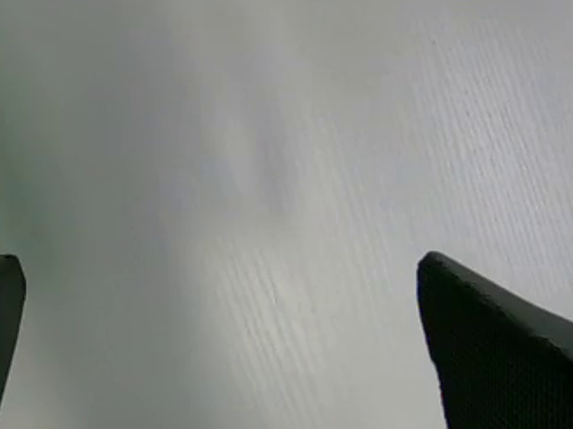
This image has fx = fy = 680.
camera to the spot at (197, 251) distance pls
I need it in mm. 351
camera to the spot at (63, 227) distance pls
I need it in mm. 339
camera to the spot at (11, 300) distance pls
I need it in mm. 138
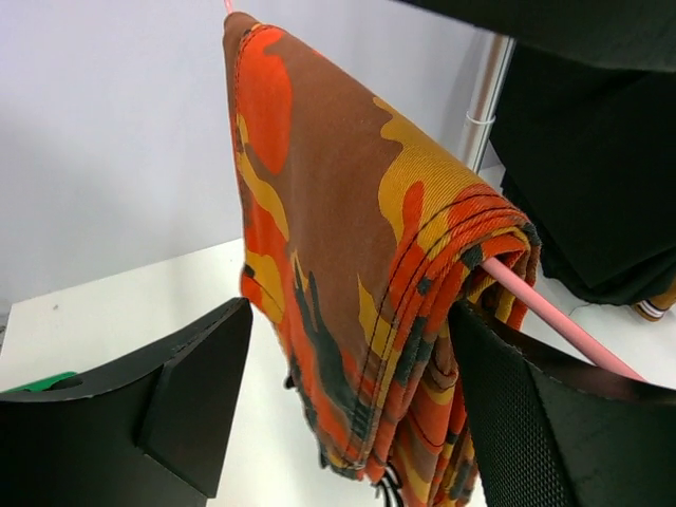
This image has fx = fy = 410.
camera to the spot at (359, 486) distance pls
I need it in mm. 401
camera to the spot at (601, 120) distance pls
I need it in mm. 386
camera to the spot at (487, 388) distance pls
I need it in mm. 108
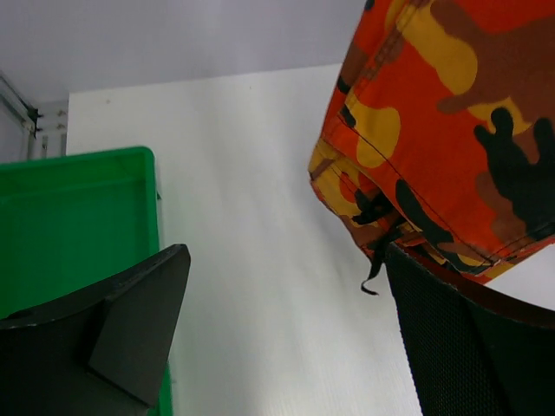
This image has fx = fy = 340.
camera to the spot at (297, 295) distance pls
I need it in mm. 459
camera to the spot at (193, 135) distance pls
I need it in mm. 560
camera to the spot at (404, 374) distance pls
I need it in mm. 424
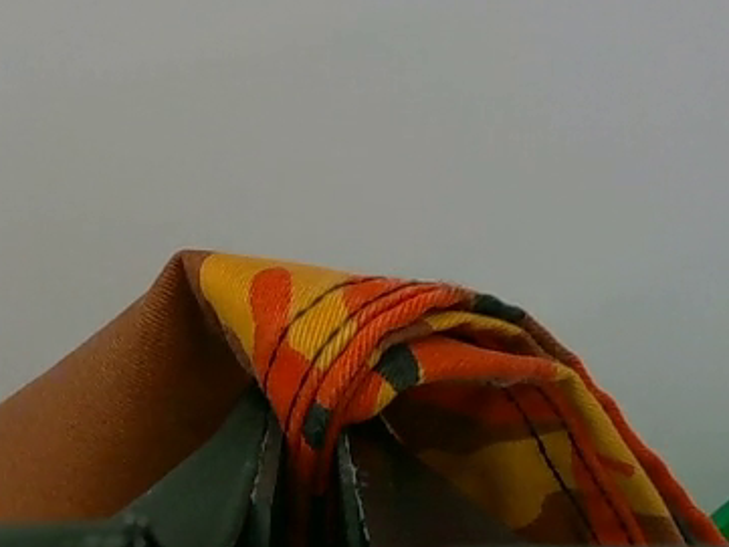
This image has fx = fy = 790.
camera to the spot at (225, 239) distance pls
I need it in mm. 310
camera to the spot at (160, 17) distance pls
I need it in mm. 278
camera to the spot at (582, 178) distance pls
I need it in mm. 418
